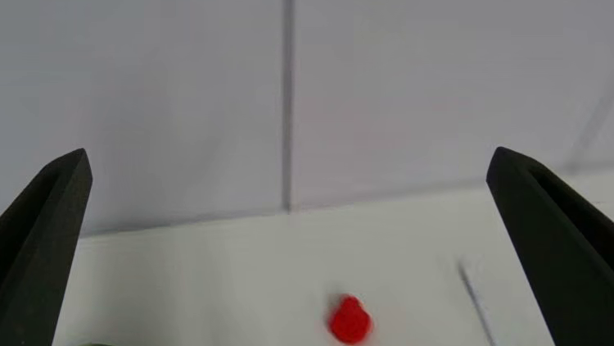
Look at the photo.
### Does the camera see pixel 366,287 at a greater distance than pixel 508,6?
yes

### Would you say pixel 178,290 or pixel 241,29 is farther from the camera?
pixel 178,290

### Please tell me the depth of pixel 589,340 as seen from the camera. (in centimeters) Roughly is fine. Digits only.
9

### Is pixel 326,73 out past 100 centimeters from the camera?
no

